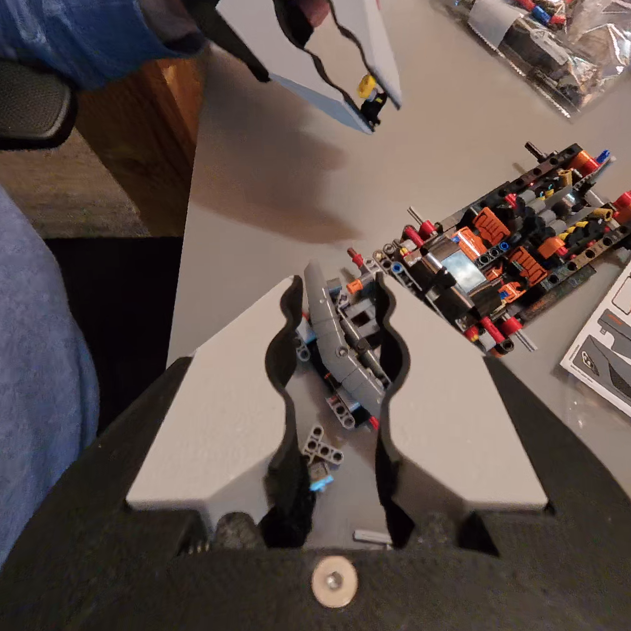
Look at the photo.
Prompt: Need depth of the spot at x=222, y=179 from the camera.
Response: 299 mm

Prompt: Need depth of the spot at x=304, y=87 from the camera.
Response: 210 mm

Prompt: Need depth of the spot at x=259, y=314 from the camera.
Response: 109 mm

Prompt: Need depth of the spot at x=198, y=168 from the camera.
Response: 303 mm

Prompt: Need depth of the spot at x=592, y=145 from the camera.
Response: 292 mm

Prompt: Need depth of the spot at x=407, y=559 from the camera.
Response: 51 mm

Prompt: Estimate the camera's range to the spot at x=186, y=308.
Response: 263 mm

